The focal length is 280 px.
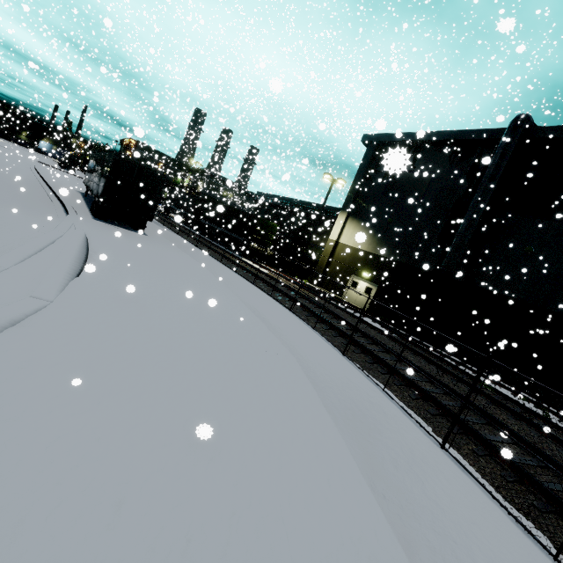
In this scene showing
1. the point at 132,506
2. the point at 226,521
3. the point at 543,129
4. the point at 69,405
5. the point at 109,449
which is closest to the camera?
the point at 132,506

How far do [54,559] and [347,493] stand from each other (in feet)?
9.22

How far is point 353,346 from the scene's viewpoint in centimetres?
1054

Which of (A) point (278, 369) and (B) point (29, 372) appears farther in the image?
(A) point (278, 369)

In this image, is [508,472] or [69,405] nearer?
[69,405]

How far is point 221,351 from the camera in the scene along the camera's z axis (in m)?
5.66

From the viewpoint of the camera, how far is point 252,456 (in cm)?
330

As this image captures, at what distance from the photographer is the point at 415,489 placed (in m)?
4.30

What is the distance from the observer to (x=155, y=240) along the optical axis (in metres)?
16.0

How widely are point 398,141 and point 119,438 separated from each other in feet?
95.2

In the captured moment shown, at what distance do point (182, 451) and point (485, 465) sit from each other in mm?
6108

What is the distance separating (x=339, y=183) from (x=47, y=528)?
27281 millimetres

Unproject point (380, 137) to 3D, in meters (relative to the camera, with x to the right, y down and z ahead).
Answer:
(9.29, -13.51, 26.44)

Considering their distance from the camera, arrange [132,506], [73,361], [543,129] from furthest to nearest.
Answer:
[543,129] → [73,361] → [132,506]

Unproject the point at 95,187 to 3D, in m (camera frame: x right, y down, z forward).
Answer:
(-11.65, -5.87, 17.62)

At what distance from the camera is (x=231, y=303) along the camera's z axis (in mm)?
9453

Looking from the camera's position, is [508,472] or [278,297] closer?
[508,472]

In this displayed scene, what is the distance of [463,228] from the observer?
19078 mm

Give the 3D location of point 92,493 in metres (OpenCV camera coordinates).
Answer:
(-1.53, 1.72, 2.28)

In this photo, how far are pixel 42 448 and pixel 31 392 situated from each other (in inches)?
31.5

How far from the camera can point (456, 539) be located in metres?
3.57

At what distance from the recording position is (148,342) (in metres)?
4.87

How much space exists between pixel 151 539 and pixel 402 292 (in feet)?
77.6
